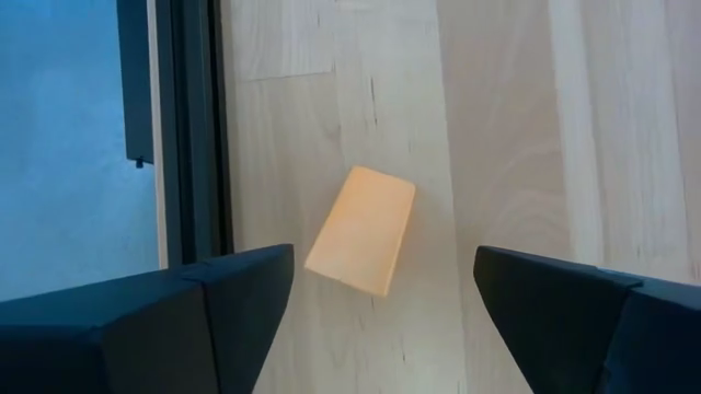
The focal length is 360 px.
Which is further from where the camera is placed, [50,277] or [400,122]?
[50,277]

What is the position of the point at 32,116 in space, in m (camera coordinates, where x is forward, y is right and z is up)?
(1.096, -1.004, 0.264)

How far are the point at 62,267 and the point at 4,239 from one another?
0.709ft

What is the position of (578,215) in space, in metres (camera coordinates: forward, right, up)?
(0.147, 0.094, -0.006)

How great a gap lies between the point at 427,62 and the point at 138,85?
22.12 inches

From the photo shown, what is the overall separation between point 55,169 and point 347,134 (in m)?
1.29

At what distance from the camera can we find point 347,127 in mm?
160

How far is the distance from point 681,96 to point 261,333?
0.607 feet

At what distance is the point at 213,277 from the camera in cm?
6.9

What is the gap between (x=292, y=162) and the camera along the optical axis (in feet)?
0.53

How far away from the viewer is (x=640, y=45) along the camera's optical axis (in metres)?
0.15

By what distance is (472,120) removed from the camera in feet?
0.51

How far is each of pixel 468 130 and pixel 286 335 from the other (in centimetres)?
12.1

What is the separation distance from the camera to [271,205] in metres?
0.16

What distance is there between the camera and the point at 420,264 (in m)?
0.15

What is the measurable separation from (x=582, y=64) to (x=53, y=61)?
1460 mm

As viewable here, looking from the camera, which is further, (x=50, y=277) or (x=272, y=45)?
(x=50, y=277)

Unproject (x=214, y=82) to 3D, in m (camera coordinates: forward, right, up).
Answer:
(0.163, -0.064, 0.055)

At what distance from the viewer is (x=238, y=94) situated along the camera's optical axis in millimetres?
167

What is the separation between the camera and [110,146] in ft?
3.48
